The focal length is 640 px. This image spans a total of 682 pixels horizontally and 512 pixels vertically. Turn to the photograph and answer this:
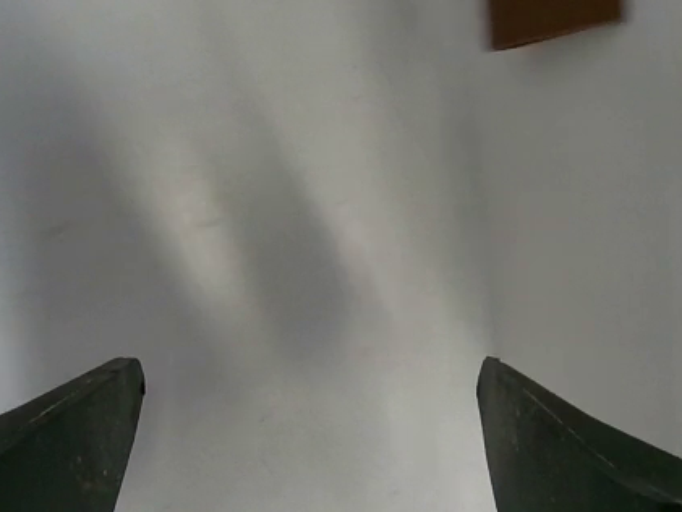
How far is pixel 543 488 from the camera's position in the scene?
0.103 metres

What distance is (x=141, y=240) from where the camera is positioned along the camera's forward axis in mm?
162

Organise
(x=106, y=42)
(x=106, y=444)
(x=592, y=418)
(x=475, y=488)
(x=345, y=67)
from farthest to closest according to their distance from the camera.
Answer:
(x=475, y=488) → (x=345, y=67) → (x=106, y=42) → (x=106, y=444) → (x=592, y=418)

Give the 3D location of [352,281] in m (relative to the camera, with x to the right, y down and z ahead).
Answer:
(0.003, 0.008, 0.185)

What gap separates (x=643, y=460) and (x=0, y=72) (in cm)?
15.1

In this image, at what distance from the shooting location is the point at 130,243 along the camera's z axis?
161mm

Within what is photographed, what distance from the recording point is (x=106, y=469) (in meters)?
0.125

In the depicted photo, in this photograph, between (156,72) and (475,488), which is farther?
(475,488)

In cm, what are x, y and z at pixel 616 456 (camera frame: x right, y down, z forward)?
(3.9, 2.8, 8.7)

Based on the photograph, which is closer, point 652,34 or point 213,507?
point 652,34

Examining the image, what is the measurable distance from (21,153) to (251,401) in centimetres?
8.7

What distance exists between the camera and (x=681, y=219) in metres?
0.123

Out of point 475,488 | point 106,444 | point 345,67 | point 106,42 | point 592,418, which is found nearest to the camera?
point 592,418

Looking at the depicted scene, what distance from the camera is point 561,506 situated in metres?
0.095

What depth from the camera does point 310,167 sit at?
17.6 centimetres

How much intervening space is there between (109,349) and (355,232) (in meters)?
0.074

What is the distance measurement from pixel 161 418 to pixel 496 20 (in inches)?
5.17

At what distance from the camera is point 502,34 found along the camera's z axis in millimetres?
148

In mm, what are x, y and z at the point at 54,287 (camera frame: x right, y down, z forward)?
(-71, 8, 156)

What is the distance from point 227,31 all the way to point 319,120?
0.106ft

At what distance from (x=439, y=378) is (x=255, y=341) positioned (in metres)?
0.063

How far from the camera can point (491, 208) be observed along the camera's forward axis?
186 millimetres

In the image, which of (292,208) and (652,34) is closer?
(652,34)
